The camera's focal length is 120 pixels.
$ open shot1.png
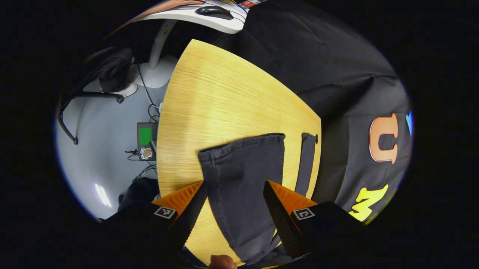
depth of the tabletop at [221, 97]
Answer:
0.156m
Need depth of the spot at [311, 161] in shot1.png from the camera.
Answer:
0.410m
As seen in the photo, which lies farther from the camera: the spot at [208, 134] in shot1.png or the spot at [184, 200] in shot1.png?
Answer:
the spot at [208, 134] in shot1.png
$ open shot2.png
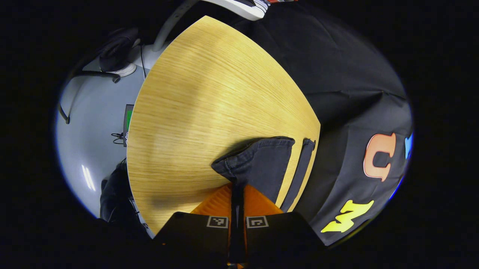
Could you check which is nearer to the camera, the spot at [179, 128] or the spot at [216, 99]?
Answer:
the spot at [179, 128]
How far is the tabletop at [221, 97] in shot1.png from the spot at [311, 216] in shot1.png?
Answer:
0.178m
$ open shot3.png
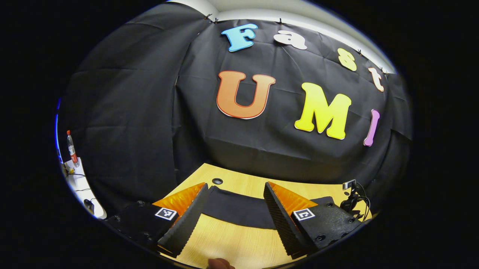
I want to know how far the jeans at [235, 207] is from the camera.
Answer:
0.363m
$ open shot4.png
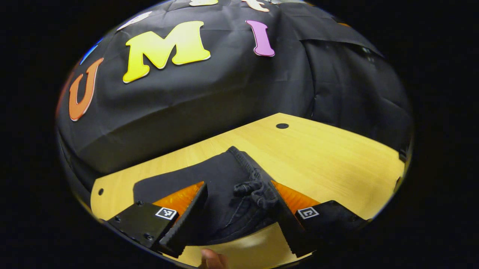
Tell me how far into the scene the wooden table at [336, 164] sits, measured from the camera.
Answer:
0.191m
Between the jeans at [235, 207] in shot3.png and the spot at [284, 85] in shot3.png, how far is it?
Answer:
0.667m
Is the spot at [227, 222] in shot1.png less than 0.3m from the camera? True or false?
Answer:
true
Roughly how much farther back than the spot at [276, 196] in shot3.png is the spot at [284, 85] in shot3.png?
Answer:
0.433m
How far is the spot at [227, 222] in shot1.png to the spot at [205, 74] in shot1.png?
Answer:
0.256m
